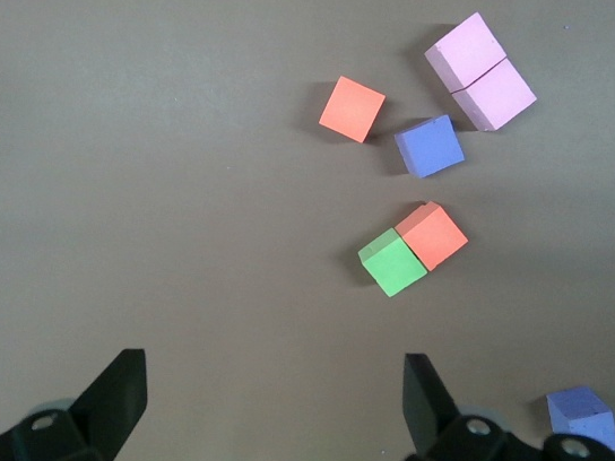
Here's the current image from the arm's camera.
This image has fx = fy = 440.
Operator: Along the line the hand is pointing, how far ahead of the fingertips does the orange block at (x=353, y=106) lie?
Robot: It's 15.0 inches.
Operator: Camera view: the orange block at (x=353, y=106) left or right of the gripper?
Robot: My answer: right.
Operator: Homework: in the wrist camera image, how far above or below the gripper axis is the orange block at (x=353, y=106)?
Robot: The orange block at (x=353, y=106) is 6.1 inches up.
